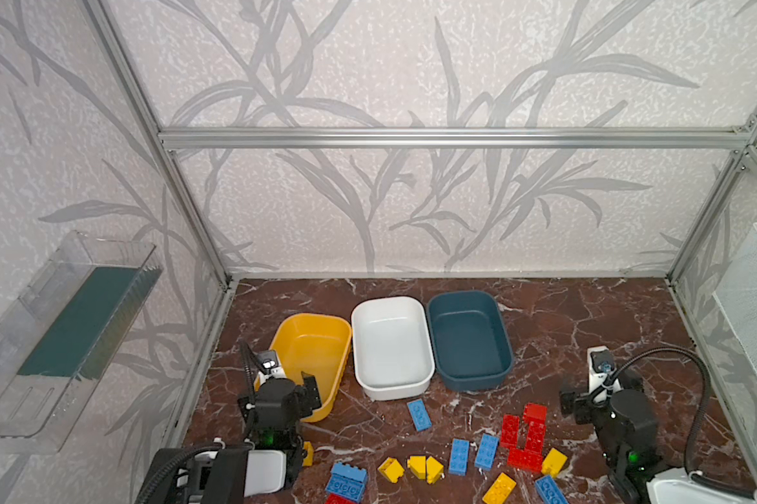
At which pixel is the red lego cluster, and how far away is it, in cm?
(529, 457), 90.2 cm
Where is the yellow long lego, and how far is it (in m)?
(502, 486), 0.870 m
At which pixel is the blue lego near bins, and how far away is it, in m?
(418, 411), 0.982 m
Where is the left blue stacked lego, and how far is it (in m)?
(345, 481), 0.875 m
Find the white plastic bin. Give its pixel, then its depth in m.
(394, 357), 1.069 m
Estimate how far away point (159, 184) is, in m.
0.999
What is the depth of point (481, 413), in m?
0.982
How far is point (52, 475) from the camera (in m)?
0.724
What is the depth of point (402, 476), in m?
0.894
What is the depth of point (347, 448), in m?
0.931
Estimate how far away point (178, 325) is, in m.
1.093
